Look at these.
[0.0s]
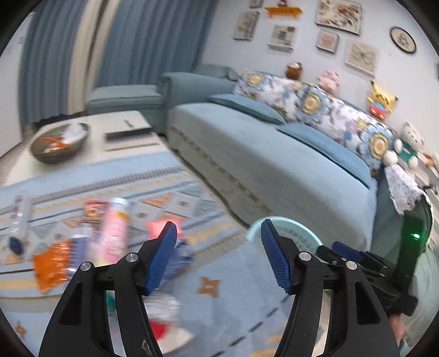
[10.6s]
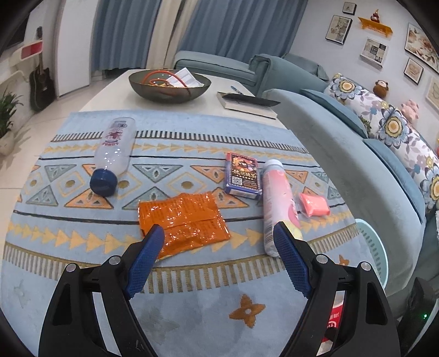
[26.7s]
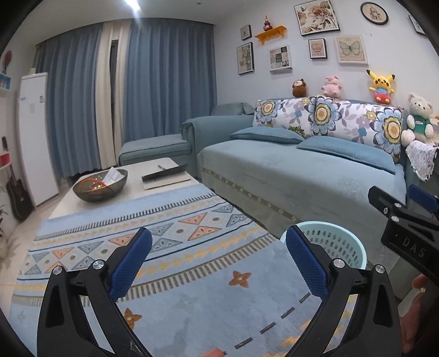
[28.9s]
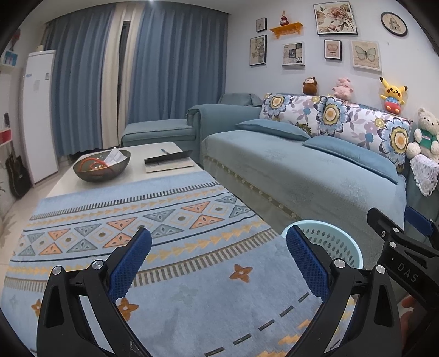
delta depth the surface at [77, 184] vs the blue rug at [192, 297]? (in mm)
299 millimetres.
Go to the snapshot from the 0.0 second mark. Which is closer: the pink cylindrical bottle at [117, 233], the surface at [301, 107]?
The pink cylindrical bottle at [117, 233].
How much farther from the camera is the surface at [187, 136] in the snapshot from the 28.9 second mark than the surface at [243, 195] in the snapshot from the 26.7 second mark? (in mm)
500 millimetres.
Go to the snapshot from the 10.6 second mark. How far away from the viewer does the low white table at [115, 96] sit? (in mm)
434 millimetres.
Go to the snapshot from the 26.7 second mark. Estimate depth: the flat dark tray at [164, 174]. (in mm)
723 millimetres.
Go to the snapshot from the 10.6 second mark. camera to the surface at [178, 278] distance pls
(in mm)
160 millimetres.
